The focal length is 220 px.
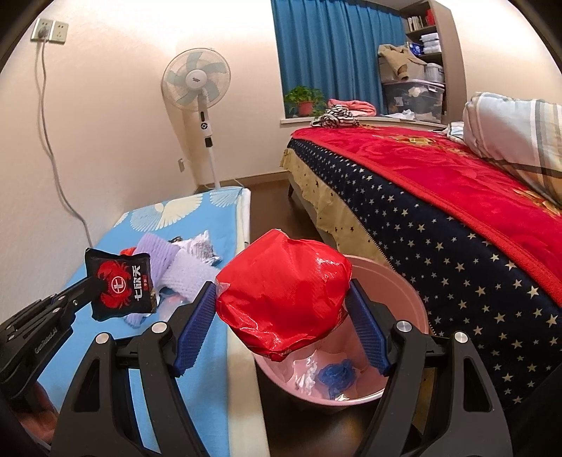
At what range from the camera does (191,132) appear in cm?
143.5

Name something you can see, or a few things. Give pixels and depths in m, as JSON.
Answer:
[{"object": "black snack packet", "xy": [121, 284], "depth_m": 0.164}, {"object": "crumpled red plastic bag", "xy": [284, 296], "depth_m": 0.099}, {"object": "bed", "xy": [438, 211], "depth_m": 0.221}, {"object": "pink bin", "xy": [411, 299], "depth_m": 0.268}, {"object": "silver wrapper", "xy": [201, 246], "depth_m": 0.333}]

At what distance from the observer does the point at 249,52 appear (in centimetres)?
120.0

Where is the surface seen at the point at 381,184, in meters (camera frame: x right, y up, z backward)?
(0.175, 0.081, -0.340)

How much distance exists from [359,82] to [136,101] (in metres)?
2.24

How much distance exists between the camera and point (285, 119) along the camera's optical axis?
1.53 m

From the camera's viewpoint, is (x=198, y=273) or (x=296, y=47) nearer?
(x=198, y=273)

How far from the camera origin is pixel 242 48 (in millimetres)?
1174

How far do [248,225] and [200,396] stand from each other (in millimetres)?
363

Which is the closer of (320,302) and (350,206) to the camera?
(320,302)

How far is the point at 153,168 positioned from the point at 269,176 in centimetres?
97.9

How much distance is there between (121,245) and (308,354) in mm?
557

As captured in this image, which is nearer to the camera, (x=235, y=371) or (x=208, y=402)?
(x=208, y=402)

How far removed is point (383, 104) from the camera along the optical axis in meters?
2.03

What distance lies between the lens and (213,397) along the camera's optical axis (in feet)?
0.52

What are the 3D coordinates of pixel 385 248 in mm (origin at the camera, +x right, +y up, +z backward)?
(180, -29, -342)

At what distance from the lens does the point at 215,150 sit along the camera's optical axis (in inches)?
60.36

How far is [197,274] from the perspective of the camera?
0.926 ft
